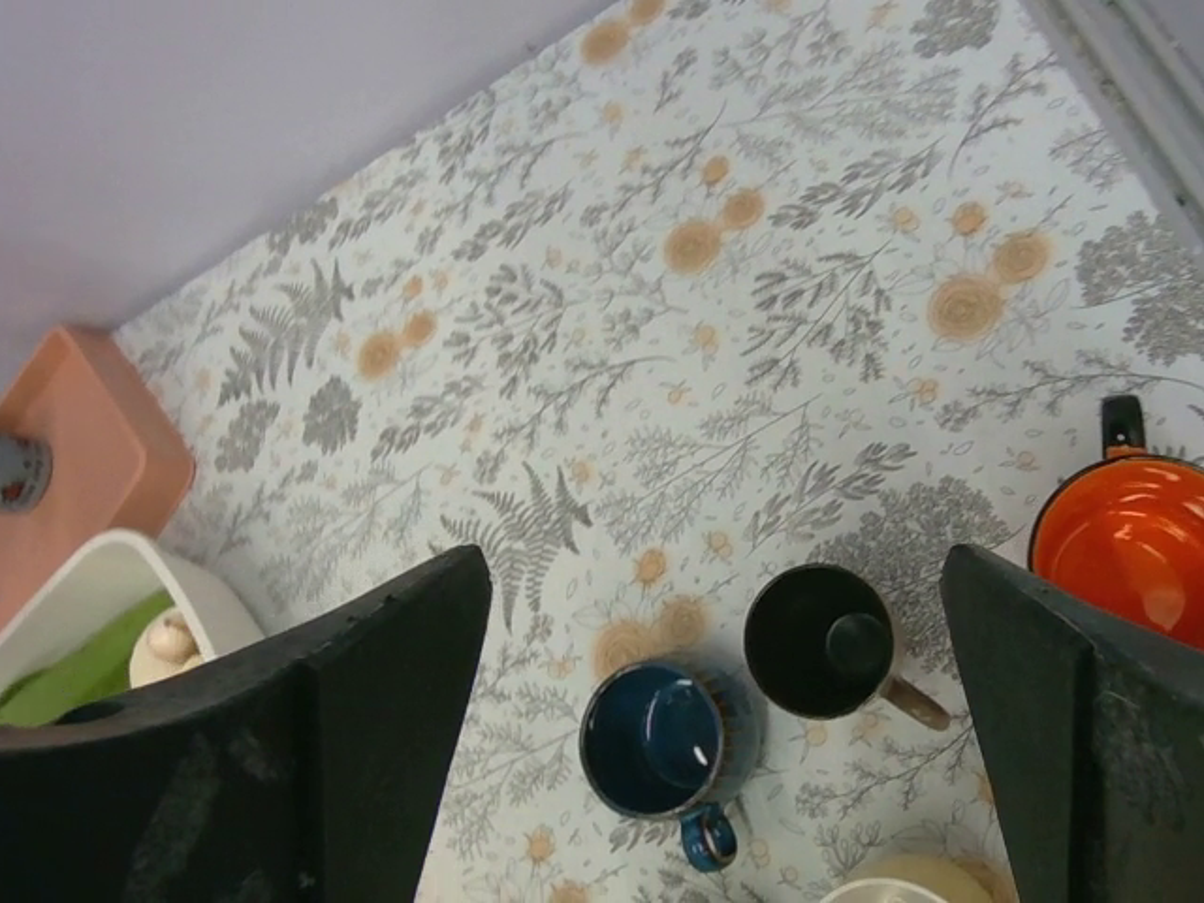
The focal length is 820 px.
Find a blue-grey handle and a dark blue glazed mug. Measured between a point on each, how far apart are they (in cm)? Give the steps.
Blue-grey handle: at (708, 828), depth ≈ 38.8 cm
Dark blue glazed mug: at (668, 732), depth ≈ 45.4 cm
Offset across the image ≈ 3.3 cm
Depth offset = 45.4 − 38.8 = 6.6 cm
Distance = √(offset across the image² + depth offset²) = √(3.3² + 6.6²) = 7.4 cm
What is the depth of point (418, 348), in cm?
60.3
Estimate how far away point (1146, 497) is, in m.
0.364
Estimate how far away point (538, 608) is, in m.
0.510
